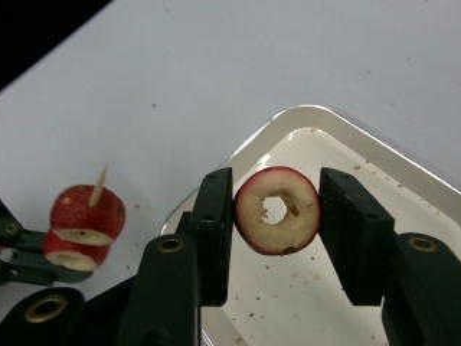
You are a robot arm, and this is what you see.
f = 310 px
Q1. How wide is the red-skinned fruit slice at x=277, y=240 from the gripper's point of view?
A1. approximately 2.2 centimetres

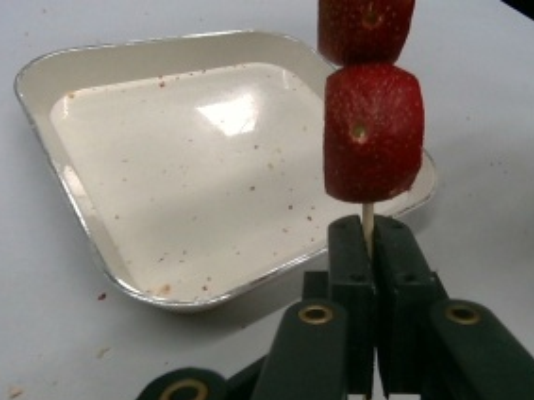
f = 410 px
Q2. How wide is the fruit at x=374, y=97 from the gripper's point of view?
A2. approximately 2.0 centimetres

